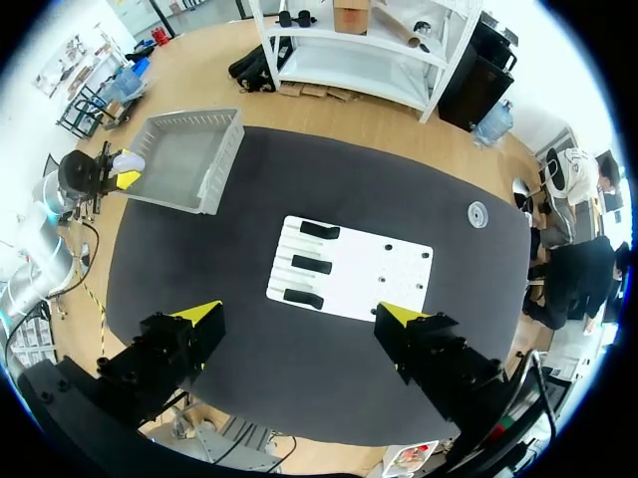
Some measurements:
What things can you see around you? I can see a dark table with a white board, a grey bin and a small round disc on it, plus gripper jaws with yellow tips, a white shelf and people at the side.
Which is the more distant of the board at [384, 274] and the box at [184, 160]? box
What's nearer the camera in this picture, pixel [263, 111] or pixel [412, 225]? pixel [412, 225]
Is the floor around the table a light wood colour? Yes, it is.
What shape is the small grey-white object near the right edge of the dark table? It is round, like a disc, with a hole or mark in its middle.
